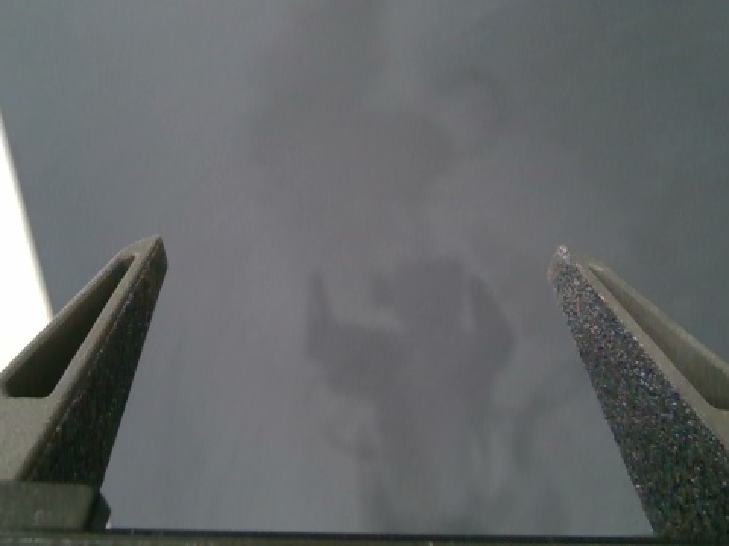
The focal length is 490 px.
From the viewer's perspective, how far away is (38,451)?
2.49 inches

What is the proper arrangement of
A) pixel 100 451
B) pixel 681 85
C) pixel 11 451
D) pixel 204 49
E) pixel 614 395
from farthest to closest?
pixel 204 49 → pixel 681 85 → pixel 614 395 → pixel 100 451 → pixel 11 451

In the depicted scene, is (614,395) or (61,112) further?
(61,112)

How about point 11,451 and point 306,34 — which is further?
point 306,34

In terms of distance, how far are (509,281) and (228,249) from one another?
19.5cm

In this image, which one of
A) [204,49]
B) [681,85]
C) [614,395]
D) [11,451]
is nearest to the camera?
[11,451]

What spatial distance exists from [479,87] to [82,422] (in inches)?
12.38

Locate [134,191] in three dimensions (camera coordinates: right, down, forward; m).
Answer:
(-0.172, -0.061, 0.353)

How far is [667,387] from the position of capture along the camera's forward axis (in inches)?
3.41

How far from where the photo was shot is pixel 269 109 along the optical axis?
0.34m

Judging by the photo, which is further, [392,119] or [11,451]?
[392,119]

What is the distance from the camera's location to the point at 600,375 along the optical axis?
0.356ft

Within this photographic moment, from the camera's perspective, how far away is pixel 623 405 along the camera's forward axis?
10.0 centimetres

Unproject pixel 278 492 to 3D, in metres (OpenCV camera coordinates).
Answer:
(-0.064, 0.161, 0.357)

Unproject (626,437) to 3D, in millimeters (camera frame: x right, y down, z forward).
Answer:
(50, 32, 100)

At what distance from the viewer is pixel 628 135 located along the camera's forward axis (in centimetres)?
32.0

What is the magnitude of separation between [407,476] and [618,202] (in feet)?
0.75

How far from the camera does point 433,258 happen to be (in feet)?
1.11

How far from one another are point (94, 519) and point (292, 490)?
0.33m

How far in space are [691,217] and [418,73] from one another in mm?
191

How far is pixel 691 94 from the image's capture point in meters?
0.32

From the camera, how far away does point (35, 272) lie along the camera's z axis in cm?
36.5

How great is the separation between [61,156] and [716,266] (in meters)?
0.46
